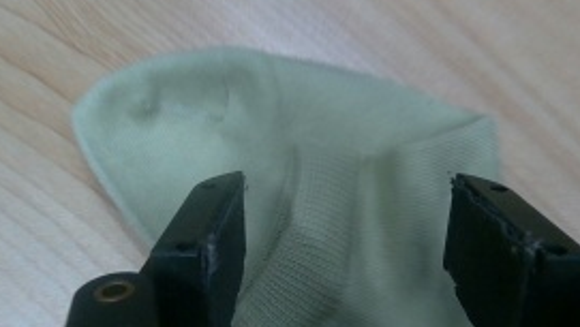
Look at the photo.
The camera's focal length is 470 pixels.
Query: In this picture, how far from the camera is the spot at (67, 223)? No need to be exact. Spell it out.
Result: thirteen centimetres
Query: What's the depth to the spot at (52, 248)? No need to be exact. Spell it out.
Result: twelve centimetres
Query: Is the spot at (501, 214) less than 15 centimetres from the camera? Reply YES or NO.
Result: YES
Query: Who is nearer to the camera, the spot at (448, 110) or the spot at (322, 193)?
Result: the spot at (322, 193)
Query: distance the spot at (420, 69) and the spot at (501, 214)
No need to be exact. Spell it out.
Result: seven centimetres
